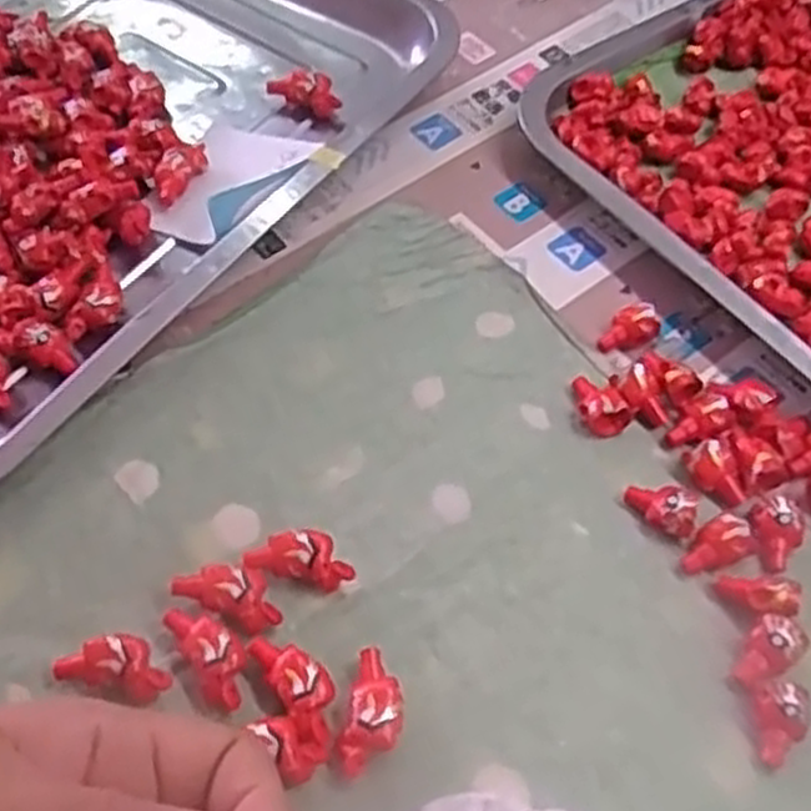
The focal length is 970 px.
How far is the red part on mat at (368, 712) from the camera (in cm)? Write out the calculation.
Edges: (379, 649), (345, 776)
Physical size: about 4.2 cm
Size in the image = sqrt((379 - 345)^2 + (776 - 649)^2) = 131 px
Depth = focal length * physical size / size in the image = 970 * 4.2 / 131 = 31.1 cm
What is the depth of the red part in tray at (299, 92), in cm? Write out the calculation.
Edges: (266, 82), (338, 119)
Physical size: about 3.9 cm
Size in the image = sqrt((338 - 266)^2 + (119 - 82)^2) = 81 px
Depth = focal length * physical size / size in the image = 970 * 3.9 / 81 = 46.7 cm
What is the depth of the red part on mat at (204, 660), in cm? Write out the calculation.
Edges: (176, 608), (231, 712)
Physical size: about 3.9 cm
Size in the image = sqrt((231 - 176)^2 + (712 - 608)^2) = 118 px
Depth = focal length * physical size / size in the image = 970 * 3.9 / 118 = 32.1 cm
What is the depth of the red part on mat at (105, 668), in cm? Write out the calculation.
Edges: (61, 657), (168, 689)
Physical size: about 3.7 cm
Size in the image = sqrt((168 - 61)^2 + (689 - 657)^2) = 112 px
Depth = focal length * physical size / size in the image = 970 * 3.7 / 112 = 32.0 cm
